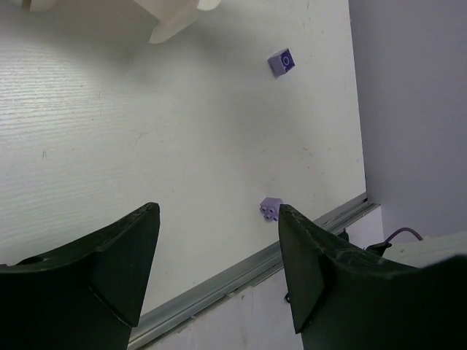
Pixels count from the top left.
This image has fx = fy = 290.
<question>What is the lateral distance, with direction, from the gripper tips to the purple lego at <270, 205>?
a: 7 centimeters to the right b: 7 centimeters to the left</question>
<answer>a</answer>
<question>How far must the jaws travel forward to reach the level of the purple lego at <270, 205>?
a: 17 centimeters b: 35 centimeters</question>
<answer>a</answer>
